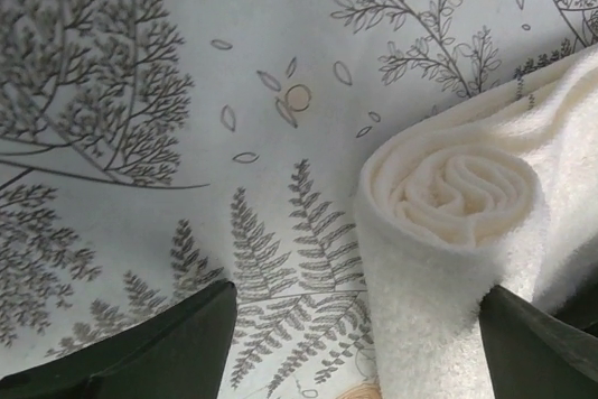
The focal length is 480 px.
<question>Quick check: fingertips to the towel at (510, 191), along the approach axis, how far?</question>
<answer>Approx. 19 mm.</answer>
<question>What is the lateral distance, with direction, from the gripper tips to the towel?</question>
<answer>Right 45 mm.</answer>
